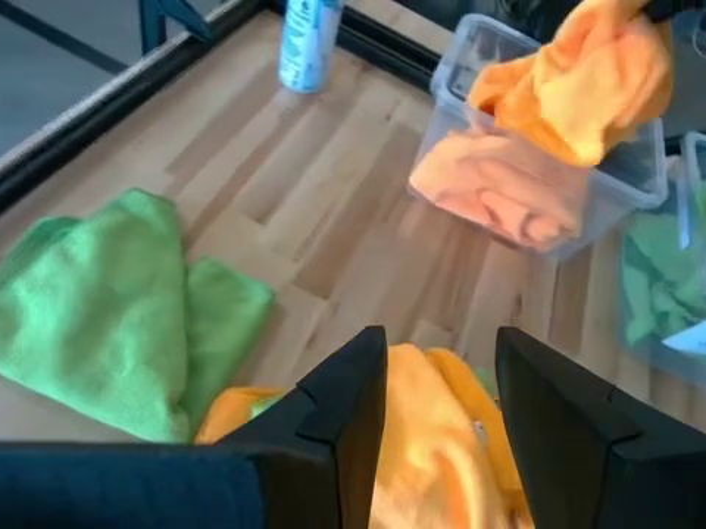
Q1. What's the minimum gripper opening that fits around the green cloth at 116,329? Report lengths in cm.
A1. 20.0

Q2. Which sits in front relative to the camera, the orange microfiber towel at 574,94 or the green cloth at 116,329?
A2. green cloth

